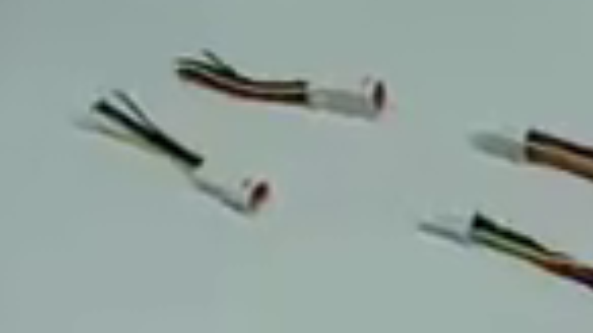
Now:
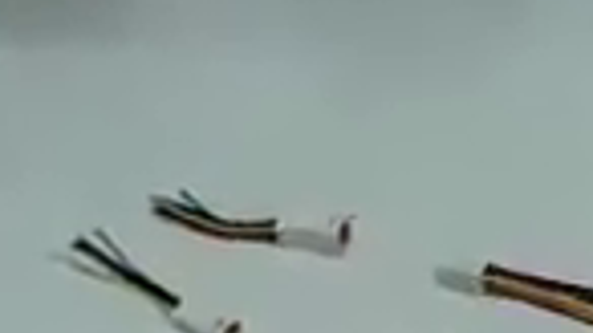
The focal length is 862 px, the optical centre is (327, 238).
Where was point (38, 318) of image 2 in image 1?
[53, 183]
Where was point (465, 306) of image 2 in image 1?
[505, 173]
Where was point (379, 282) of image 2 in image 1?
[414, 145]
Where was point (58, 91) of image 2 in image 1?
out of view
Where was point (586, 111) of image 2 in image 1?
out of view
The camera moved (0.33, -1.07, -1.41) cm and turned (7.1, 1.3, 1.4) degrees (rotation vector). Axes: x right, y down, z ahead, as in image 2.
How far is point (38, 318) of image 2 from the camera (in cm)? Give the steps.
In image 1: (53, 183)
Lens distortion: too large to triangulate
Depth ≈ 31.8 cm
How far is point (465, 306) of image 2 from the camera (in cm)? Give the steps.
In image 1: (505, 173)
Lens distortion: small
Corrected for the turn = (505, 173) rotated by (-7.1, -1.3, -1.4) degrees = (484, 276)
Shift in y = 276 − 306 = -30 px
Pixels from centre = 276 − 238 = 38 px
Depth = (focal length × move down − pixels from centre × move ahead) / shift = (862 × (-1.07) − 38 × (-1.41)) / (-30) = (-922.34 − (-53.58)) / (-30) = -868.76 / (-30) = 29.0 cm
